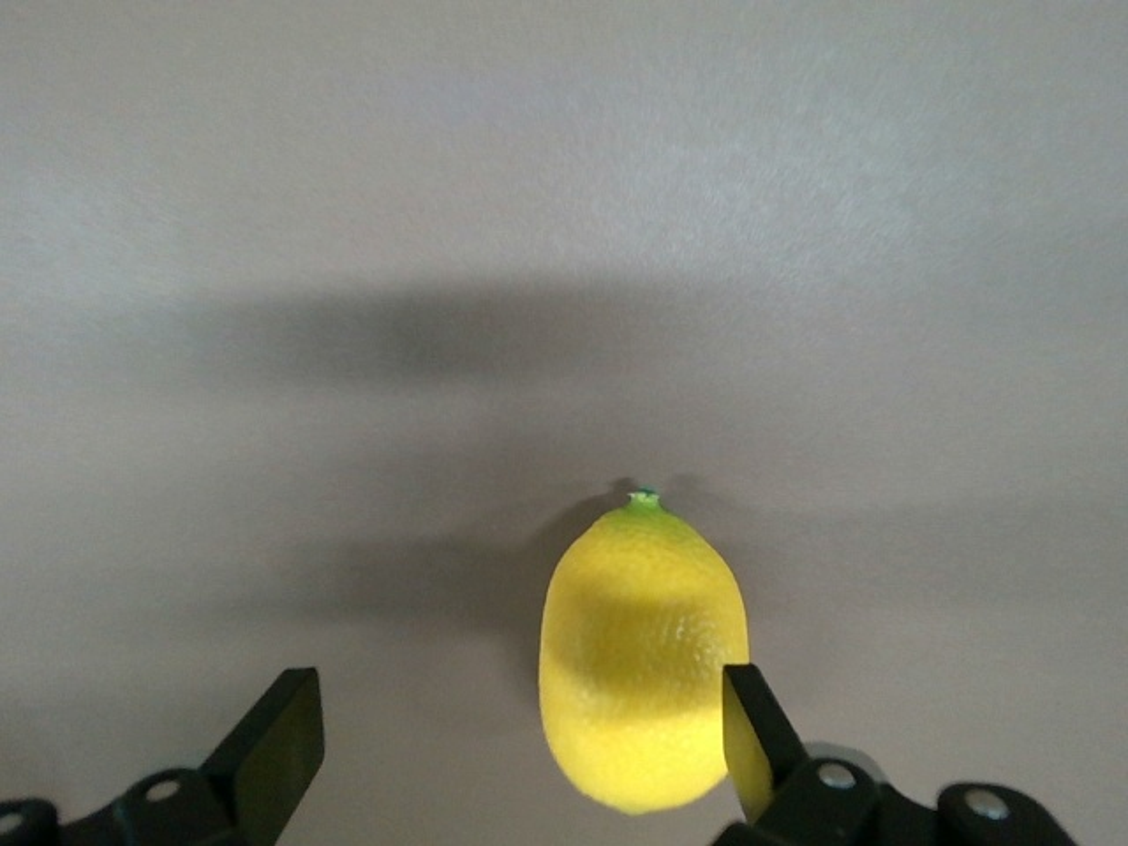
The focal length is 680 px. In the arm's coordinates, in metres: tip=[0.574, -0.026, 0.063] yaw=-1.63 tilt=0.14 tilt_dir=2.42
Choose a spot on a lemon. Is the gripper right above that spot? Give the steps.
Lemon: pixel (644, 624)
Spot straight below the gripper: (537, 614)
Error right in the picture ≈ 0.029 m
Error up in the picture ≈ 0.005 m
Picture right, in the arm's axes = (cos(yaw), sin(yaw)) = (cos(-1.63), sin(-1.63)) = (-0.059, -0.998)
Picture up, in the arm's axes = (-sin(yaw), cos(yaw)) = (0.998, -0.059)
Move = error right × picture right + error up × picture up = 0.029 × (-0.059, -0.998) + 0.005 × (0.998, -0.059) = (0.003, -0.029) m
Goal = tip + move = (0.574, -0.026) + (0.003, -0.029) = (0.577, -0.055) m
Length of the move = √(0.003² + (-0.029)²) = 0.029 m
Lined up (within 0.02 m)? 0.029 ≥ 0.02, so no
